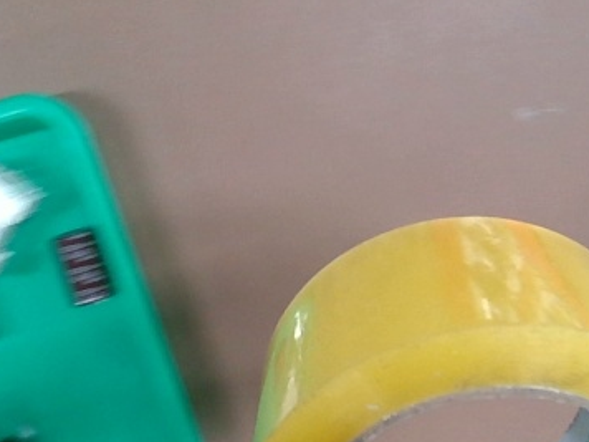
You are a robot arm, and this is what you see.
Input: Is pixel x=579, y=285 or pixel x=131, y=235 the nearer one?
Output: pixel x=579, y=285
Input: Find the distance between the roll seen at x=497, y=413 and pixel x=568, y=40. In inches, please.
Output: approximately 11.5 inches
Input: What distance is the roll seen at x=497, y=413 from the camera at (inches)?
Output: approximately 20.1 inches
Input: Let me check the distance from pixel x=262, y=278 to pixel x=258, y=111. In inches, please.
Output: approximately 4.8 inches
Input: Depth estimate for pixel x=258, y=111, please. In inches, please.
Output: approximately 18.2 inches
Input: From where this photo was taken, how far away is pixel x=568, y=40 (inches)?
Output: approximately 17.8 inches
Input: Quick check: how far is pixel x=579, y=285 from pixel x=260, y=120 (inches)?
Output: approximately 14.0 inches
